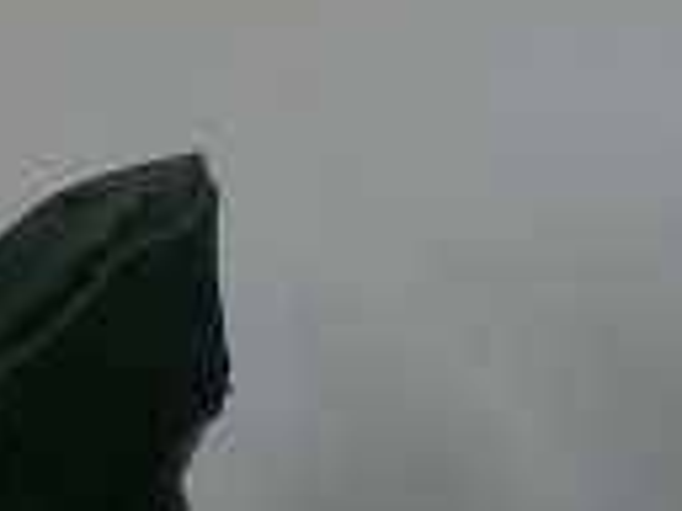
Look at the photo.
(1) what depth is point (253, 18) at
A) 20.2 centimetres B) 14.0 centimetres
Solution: A) 20.2 centimetres
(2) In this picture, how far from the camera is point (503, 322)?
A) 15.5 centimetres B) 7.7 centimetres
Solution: A) 15.5 centimetres
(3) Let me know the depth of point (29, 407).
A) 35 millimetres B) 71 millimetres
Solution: B) 71 millimetres
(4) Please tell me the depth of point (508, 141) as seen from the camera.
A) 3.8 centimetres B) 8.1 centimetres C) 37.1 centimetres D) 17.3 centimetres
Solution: D) 17.3 centimetres
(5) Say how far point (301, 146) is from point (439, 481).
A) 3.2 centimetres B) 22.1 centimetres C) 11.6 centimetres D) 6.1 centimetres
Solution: D) 6.1 centimetres
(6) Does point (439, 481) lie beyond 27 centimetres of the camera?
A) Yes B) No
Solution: B) No
